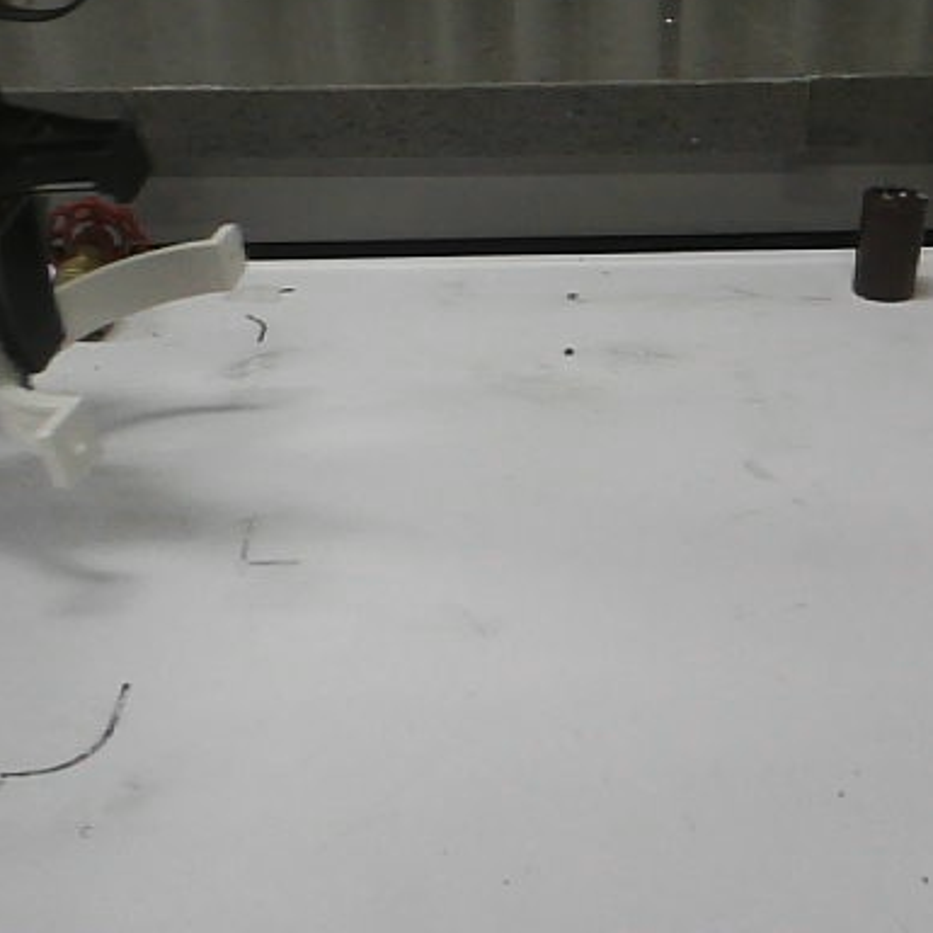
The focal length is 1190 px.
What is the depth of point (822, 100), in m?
0.620
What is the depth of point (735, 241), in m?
0.665
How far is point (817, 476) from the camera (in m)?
0.449
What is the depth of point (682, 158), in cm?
63.4
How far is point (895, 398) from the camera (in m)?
0.504
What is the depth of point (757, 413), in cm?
49.4
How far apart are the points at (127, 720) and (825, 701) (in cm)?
19.8
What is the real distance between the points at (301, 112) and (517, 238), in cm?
13.8
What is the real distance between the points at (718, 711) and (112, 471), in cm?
24.9
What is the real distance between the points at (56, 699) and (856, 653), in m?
0.235
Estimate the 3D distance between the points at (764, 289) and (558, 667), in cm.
30.9
